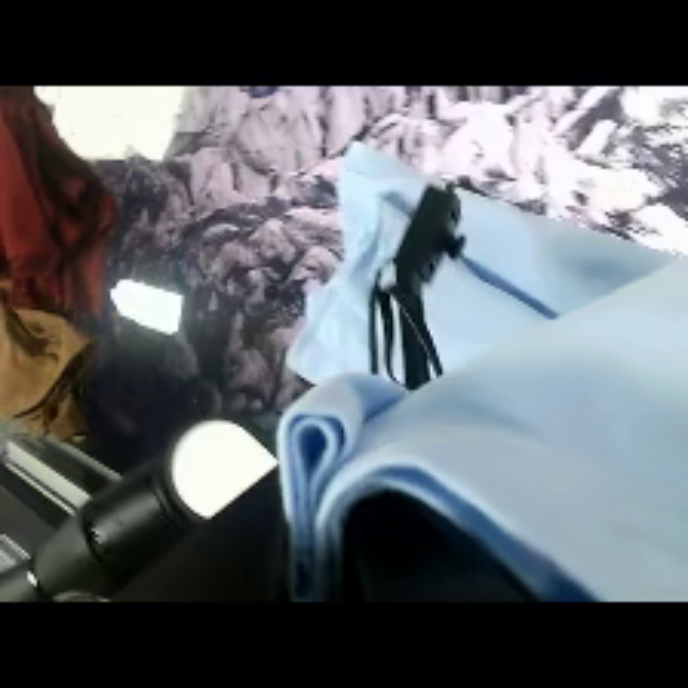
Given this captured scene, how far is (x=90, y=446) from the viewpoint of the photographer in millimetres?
857

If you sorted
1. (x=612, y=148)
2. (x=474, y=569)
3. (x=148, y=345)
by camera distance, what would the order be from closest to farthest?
(x=474, y=569), (x=612, y=148), (x=148, y=345)

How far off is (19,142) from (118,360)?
26.1 cm

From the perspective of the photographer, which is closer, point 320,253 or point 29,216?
point 320,253

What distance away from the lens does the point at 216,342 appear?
0.684 meters

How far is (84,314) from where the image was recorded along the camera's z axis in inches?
33.15

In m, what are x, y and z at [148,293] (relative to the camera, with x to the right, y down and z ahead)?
(-0.162, -0.096, 0.760)

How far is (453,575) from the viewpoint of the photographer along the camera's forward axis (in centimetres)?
9.5

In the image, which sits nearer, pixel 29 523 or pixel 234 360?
pixel 234 360

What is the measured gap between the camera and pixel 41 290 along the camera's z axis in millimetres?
838

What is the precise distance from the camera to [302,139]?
0.592 meters

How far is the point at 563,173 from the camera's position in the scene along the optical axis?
1.434ft

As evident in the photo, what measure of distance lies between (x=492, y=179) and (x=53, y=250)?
0.543m

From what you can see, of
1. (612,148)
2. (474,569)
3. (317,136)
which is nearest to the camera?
(474,569)

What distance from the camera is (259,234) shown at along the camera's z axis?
635 mm

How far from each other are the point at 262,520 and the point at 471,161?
42.1 cm

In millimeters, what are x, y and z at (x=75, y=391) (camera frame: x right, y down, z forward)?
(-273, 12, 859)

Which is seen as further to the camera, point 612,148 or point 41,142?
point 41,142

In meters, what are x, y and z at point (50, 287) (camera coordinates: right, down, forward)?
(-0.295, -0.112, 0.836)

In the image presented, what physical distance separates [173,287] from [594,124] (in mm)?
436

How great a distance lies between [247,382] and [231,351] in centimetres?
3.6

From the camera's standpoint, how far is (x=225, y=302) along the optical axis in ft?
2.203

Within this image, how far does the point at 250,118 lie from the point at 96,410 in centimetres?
39.4
